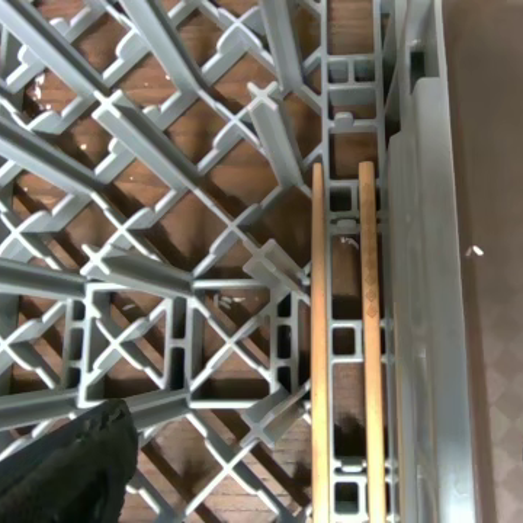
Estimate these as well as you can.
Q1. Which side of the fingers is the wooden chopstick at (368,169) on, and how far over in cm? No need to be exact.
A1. Right: 2 centimetres.

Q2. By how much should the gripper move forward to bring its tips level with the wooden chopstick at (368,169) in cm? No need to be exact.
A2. Around 15 centimetres.

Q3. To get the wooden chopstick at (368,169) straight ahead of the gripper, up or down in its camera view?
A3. Up.

